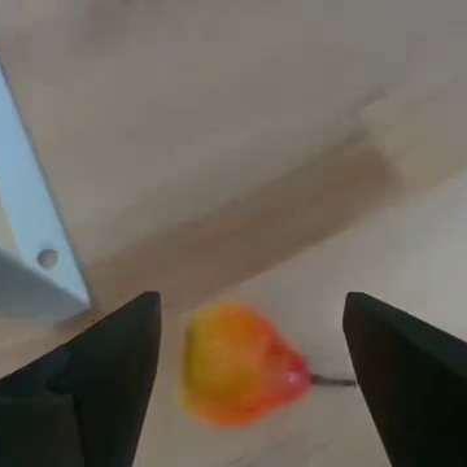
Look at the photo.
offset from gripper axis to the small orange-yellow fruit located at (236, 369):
Left: 0.6 centimeters / down: 1.0 centimeters
